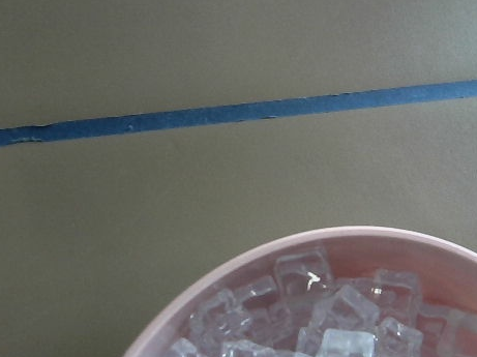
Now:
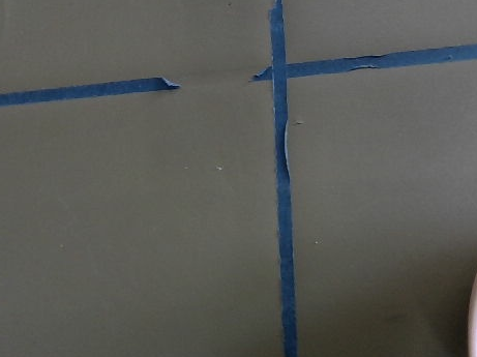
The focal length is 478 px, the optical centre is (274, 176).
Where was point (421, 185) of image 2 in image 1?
[101, 287]
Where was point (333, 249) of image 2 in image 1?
out of view
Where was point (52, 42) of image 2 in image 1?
out of view
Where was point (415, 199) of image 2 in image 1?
[93, 304]
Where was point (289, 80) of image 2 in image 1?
out of view
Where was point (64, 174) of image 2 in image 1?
out of view
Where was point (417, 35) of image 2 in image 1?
[91, 101]
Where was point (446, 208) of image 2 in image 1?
[131, 313]
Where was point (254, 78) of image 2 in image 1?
out of view
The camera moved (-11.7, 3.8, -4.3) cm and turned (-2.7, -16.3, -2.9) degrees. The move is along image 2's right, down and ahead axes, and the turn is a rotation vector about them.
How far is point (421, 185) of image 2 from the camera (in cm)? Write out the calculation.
Match in image 1: (101, 287)
Lens distortion: small
Without the rotation = (101, 287) rotated by (2.7, 16.3, 2.9) degrees = (240, 253)
Shift in x = 240 - 421 = -181 px
Pixels from centre = 240 - 274 = -34 px
Depth = (focal length × move right - pixels from centre × move ahead) / shift = (478 × (-11.7) - (-34) × (-4.3)) / (-181) = (-5592.6 - 146.2) / (-181) = -5738.8 / (-181) = 31.7 cm
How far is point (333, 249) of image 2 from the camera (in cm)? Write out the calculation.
Match in image 1: out of view, so can't triangulate
Depth ≈ 32.5 cm
